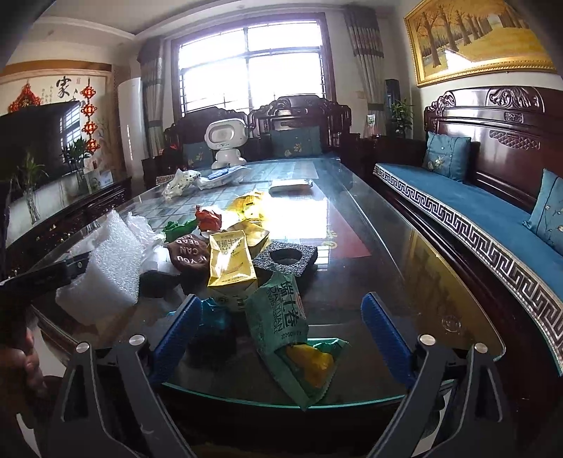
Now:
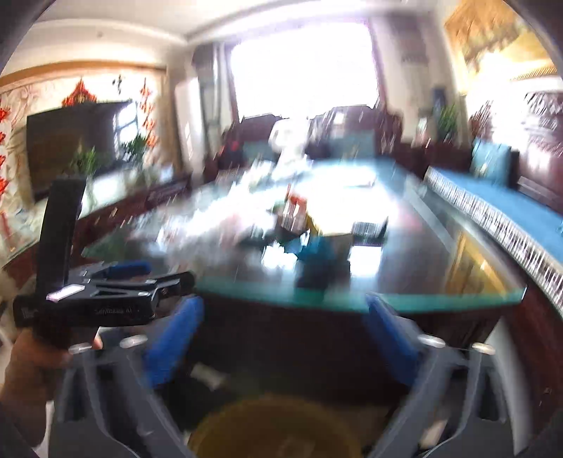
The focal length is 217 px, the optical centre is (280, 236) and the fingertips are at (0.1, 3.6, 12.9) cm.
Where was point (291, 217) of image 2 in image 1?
[191, 245]
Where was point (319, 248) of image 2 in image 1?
[204, 315]
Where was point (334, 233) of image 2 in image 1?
[231, 280]
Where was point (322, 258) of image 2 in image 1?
[209, 327]
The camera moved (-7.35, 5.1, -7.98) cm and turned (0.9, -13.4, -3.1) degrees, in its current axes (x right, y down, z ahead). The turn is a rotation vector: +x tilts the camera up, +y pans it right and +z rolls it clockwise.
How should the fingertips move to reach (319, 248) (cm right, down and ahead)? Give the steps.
Match in image 1: (204, 315)
Lens distortion: too large to triangulate
Depth ≈ 24.7 cm
Right of the camera = (x - centre x) * depth / focal length = (319 - 280) * 24.7 / 217 = 4.4 cm
Down from the camera = (y - centre y) * depth / focal length = (248 - 236) * 24.7 / 217 = 1.4 cm
From the fingertips = (right, down, depth) - fingertips = (4.4, 1.4, 24.7) - (0.1, 3.6, 12.9) = (4.3, -2.2, 11.8) cm
Between the fingers? no
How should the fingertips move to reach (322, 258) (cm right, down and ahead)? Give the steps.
Match in image 1: (209, 327)
Lens distortion: too large to triangulate
Depth ≈ 24.6 cm
Right of the camera = (x - centre x) * depth / focal length = (322 - 280) * 24.6 / 217 = 4.8 cm
Down from the camera = (y - centre y) * depth / focal length = (258 - 236) * 24.6 / 217 = 2.5 cm
From the fingertips = (right, down, depth) - fingertips = (4.8, 2.5, 24.6) - (0.1, 3.6, 12.9) = (4.7, -1.1, 11.7) cm
Between the fingers? no
